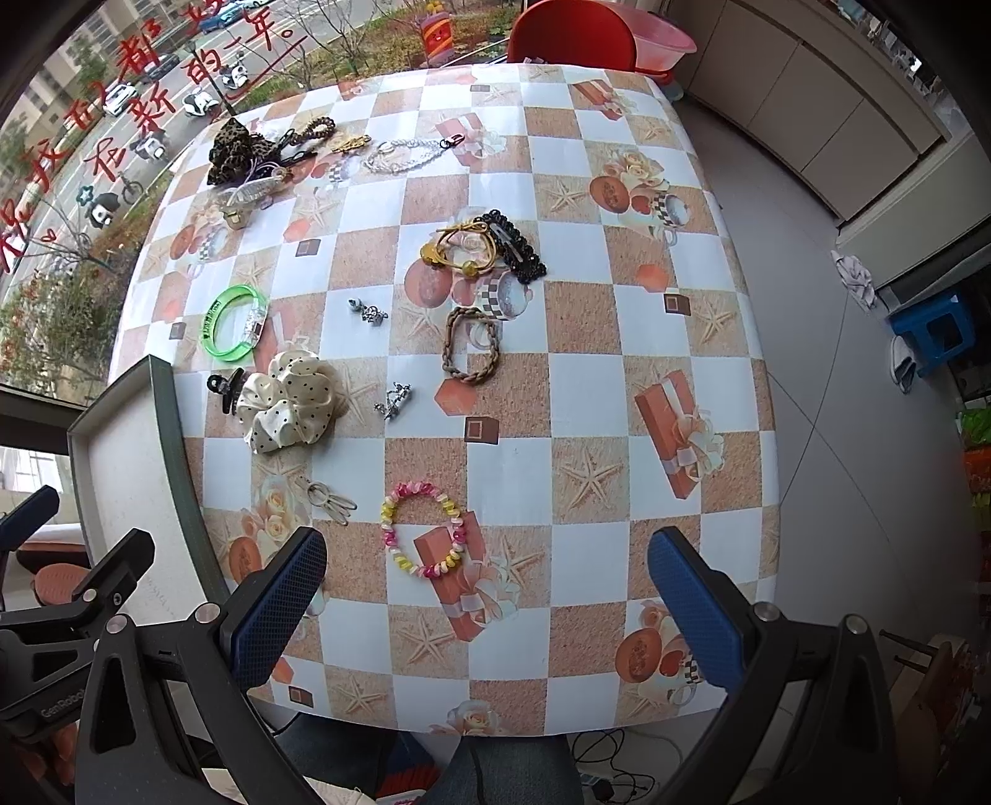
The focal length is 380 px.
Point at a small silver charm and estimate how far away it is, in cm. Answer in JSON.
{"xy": [401, 392], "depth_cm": 29.1}
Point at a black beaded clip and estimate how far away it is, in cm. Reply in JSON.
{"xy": [514, 247], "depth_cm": 30.4}
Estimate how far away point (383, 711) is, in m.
0.254
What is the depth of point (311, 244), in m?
0.318
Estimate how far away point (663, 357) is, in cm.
29.3
